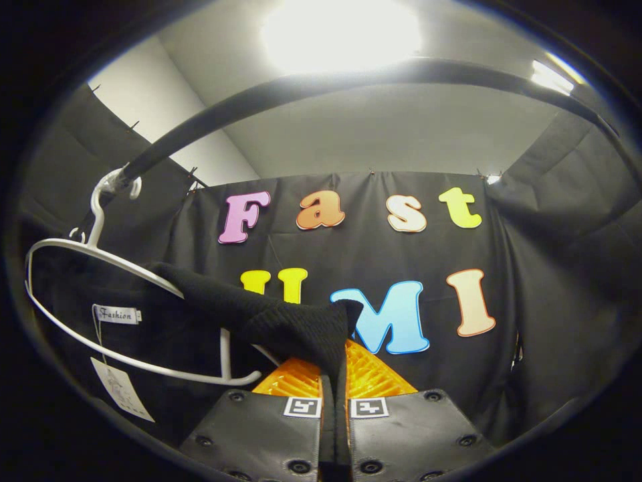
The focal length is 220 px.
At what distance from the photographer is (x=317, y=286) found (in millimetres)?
764

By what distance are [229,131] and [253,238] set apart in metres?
2.273

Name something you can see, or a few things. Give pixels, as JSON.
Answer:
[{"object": "white hanger", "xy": [118, 257]}, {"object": "rail", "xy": [333, 87]}]

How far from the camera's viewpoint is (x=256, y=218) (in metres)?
1.028

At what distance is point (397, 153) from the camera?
2.421 metres

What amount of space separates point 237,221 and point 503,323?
1.289 meters

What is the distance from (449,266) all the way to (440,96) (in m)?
2.157

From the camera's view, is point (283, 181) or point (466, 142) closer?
point (283, 181)

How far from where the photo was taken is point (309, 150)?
8.459ft

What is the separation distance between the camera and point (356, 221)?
0.896m

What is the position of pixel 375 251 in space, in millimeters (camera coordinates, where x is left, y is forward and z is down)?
(-206, 792, 44)

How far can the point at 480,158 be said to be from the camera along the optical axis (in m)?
2.080

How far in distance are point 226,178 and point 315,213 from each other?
2060 millimetres

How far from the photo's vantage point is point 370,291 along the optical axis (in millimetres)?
705

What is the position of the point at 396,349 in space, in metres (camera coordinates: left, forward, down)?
(-0.235, 0.567, 0.391)

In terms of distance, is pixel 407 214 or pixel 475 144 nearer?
pixel 407 214

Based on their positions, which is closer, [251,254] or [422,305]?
[422,305]

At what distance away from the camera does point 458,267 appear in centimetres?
66.5
